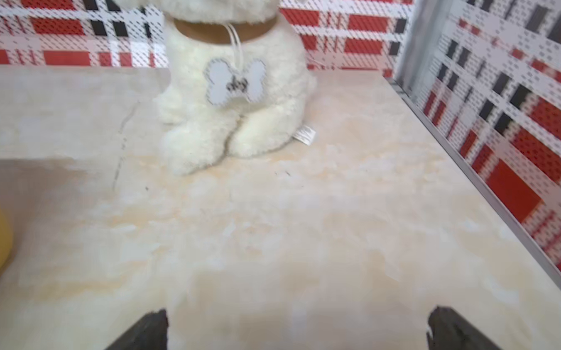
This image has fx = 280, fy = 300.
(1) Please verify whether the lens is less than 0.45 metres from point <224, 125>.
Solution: yes
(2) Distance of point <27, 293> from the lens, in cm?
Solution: 18.2 centimetres
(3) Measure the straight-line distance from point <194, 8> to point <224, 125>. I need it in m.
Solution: 0.094 metres
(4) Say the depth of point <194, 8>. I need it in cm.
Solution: 18.3 centimetres
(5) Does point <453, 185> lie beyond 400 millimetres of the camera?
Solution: no
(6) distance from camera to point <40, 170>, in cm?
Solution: 26.7 centimetres
